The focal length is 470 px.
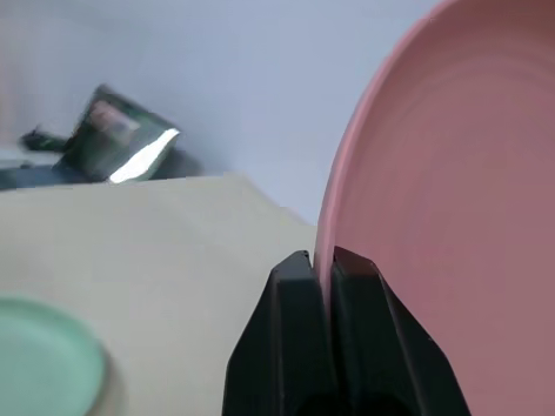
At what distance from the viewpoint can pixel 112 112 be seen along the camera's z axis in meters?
0.997

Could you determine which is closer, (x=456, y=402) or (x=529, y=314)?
(x=456, y=402)

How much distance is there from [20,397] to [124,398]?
73 mm

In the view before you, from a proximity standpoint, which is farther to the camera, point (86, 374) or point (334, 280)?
point (86, 374)

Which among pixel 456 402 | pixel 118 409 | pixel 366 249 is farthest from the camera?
pixel 118 409

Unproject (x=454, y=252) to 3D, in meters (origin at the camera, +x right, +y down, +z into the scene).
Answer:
(0.049, 0.012, 0.128)

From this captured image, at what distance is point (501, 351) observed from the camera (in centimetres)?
13.0

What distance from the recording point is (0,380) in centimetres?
34.0

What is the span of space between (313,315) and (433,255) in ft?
0.219

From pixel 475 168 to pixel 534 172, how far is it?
0.024 meters

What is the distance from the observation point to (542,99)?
0.145 m

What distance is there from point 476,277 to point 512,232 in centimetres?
1.9

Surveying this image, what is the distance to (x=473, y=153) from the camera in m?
0.134

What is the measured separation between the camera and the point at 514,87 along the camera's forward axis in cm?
14.0

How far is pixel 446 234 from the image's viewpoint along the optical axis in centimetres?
12.8

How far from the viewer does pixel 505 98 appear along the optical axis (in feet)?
0.455

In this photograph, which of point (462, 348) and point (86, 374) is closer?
point (462, 348)

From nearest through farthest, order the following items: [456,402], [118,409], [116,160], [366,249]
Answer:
[456,402] < [366,249] < [118,409] < [116,160]

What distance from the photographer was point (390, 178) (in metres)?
0.119

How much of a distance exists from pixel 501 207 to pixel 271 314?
0.094m

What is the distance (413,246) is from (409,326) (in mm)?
58

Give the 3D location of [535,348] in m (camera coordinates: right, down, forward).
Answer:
(0.076, 0.042, 0.136)

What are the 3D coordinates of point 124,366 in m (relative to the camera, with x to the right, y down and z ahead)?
(-0.129, 0.133, 0.385)
